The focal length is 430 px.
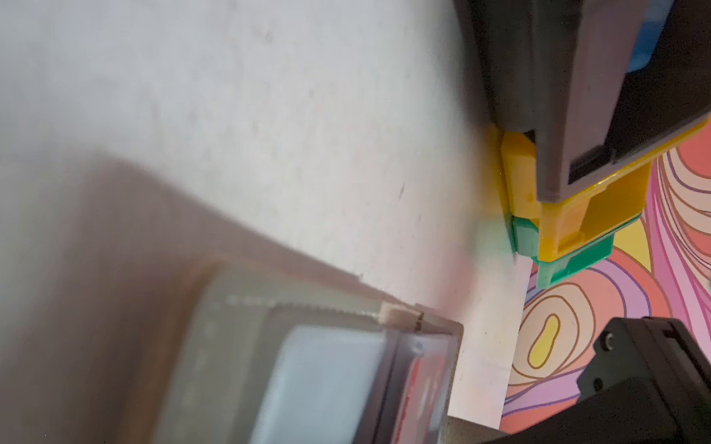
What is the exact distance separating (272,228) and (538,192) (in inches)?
5.63

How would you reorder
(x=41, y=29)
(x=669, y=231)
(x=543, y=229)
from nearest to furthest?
(x=41, y=29), (x=543, y=229), (x=669, y=231)

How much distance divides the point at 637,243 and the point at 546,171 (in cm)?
67.5

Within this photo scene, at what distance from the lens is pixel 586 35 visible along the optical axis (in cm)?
9.1

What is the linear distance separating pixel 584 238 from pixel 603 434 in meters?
0.165

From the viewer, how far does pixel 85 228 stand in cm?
3.6

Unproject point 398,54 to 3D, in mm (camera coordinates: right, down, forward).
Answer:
(9, -29, 85)

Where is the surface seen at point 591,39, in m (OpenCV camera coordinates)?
(0.050, -0.036, 0.094)

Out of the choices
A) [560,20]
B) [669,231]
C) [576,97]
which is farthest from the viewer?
[669,231]

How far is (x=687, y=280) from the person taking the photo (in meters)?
0.658

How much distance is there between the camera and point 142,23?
3.8 cm

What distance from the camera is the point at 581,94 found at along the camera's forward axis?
11.5 cm

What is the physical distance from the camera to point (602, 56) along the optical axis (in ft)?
0.334

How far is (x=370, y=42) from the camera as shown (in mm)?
73

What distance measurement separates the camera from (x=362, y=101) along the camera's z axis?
7.3 cm

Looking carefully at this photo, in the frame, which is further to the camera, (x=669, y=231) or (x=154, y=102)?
(x=669, y=231)

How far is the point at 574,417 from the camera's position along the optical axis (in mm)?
137

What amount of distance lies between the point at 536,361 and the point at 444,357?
2.176 ft

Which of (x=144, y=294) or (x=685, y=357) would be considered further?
(x=685, y=357)

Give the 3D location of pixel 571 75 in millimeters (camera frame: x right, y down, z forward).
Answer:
(50, -31, 102)

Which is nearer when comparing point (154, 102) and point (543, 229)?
point (154, 102)

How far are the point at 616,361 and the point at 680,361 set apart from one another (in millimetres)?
20
